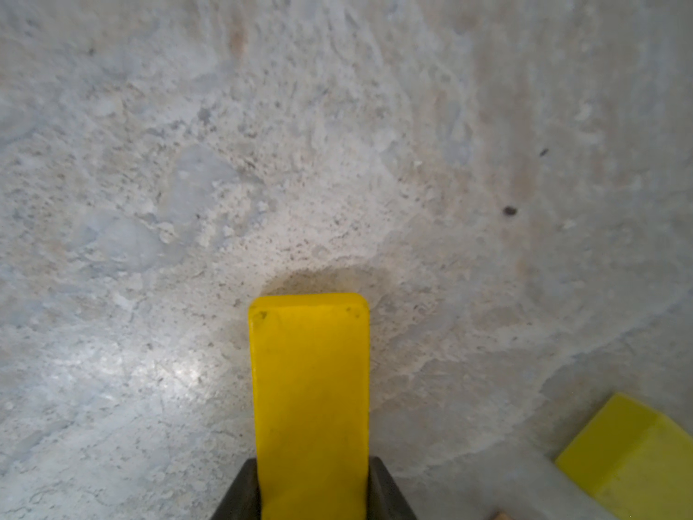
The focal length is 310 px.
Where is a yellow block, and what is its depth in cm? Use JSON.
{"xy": [327, 397], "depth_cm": 7.6}
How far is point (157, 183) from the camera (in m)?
0.083
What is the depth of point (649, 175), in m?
0.087
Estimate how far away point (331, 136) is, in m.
0.082
